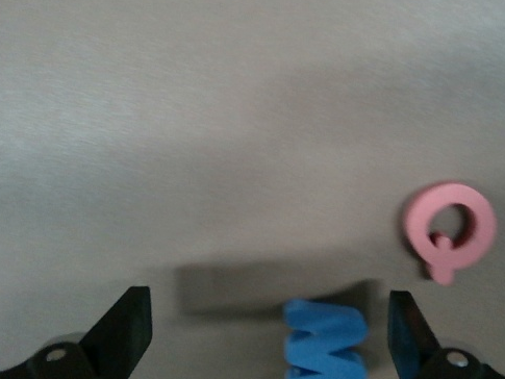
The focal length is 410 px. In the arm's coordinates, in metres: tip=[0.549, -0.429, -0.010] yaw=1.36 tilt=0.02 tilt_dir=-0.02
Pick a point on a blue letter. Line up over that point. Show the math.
Blue letter: pixel (323, 349)
Spot straight below the gripper: (270, 310)
Error right in the image ≈ 0.021 m
Error up in the image ≈ -0.011 m
Image right, in the arm's axes = (cos(yaw), sin(yaw)) = (cos(1.36), sin(1.36)) = (0.209, 0.978)
Image up, in the arm's axes = (-sin(yaw), cos(yaw)) = (-0.978, 0.209)
Move = error right × image right + error up × image up = 0.021 × (0.209, 0.978) + (-0.011) × (-0.978, 0.209) = (0.015, 0.018) m
Goal = tip + move = (0.549, -0.429) + (0.015, 0.018) = (0.564, -0.411) m
Distance to move = √(0.015² + 0.018²) = 0.023 m
Lined up to begin with (within 0.02 m)? 0.023 ≥ 0.02, so no
